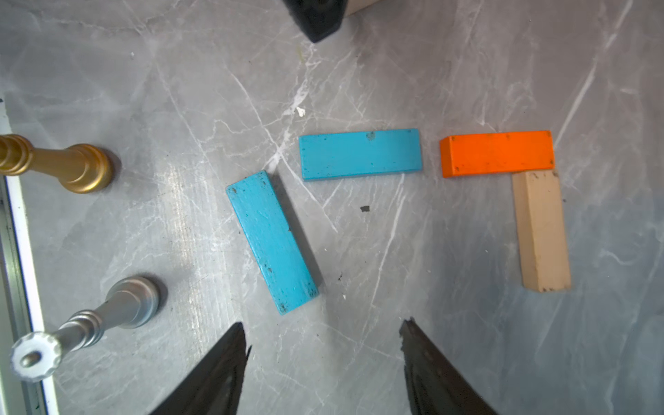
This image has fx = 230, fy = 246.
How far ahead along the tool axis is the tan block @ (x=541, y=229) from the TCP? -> roughly 9.2 centimeters
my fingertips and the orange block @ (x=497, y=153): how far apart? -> roughly 18.1 centimeters
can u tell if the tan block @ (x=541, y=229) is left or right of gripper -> right
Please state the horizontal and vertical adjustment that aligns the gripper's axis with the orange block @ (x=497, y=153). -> 13.3 centimeters to the right, 4.0 centimeters up
